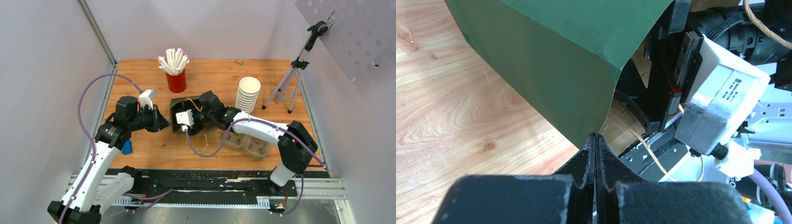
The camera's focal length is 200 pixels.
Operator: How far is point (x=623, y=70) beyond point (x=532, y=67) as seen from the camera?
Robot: 2.7 inches
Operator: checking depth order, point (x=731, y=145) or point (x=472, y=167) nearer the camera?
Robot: point (x=731, y=145)
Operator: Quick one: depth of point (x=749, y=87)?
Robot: 4.3 inches
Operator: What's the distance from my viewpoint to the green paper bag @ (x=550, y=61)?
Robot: 5.6 inches
